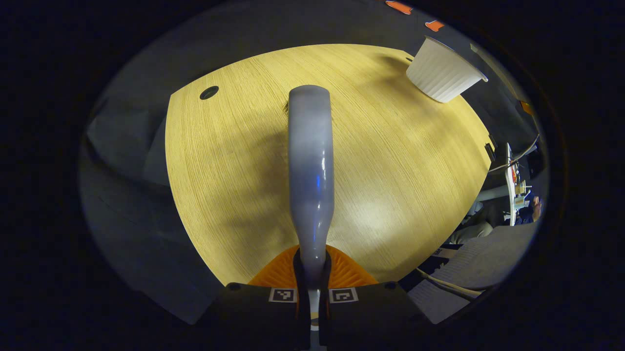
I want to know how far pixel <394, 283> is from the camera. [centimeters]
The camera is 6.2 centimeters from pixel <394, 283>.
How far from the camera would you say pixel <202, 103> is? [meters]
It's about 0.247 meters away.
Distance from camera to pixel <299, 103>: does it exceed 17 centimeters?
no
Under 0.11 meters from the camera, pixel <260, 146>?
no
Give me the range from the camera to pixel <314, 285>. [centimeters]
It's 9.5 centimeters away.
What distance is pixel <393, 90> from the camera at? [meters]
Maybe 0.270 meters.
